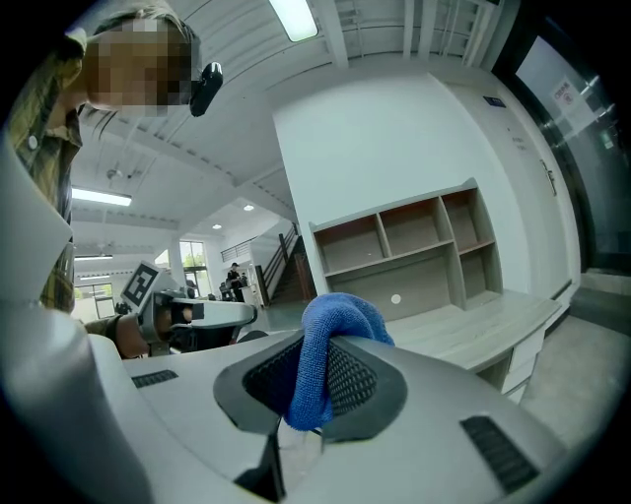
estimated depth of the spot at (327, 309) (centimetres) = 10.0
camera-to-spot at (440, 205) distance (centimetres) = 54.1
camera depth of the spot at (406, 131) (centimetres) = 68.3
estimated depth of the spot at (210, 133) (centimetres) = 121.3
line length the spot at (303, 161) to the spot at (411, 289) (centimetres) = 98.0
distance between the spot at (406, 131) and the spot at (440, 205) (centimetres) = 56.4
viewer distance to the spot at (411, 289) (centimetres) = 67.8
the spot at (303, 161) distance from lens (centimetres) = 85.6
